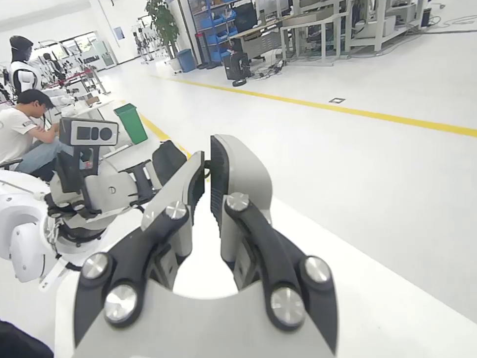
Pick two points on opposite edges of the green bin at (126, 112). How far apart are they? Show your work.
Real span ≈ 51.5 cm
Opposite edges: (122, 105), (143, 140)
Span in the image = √((143 − 122)² + (140 − 105)²) = 41 px
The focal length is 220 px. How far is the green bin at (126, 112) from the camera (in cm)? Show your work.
Distance = focal length × real span / span in the image = 220 × 51.5 / 41 = 276.3 cm
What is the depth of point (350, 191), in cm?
137.7
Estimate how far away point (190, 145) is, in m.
2.47
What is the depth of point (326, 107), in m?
2.33
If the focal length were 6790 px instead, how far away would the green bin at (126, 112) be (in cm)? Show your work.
Distance = focal length × real span / span in the image = 6790 × 51.5 / 41 = 8528.9 cm
